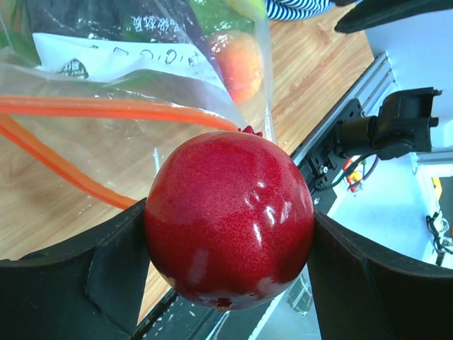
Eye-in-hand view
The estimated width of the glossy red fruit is 6.8 centimetres.
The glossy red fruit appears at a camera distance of 9.2 centimetres.
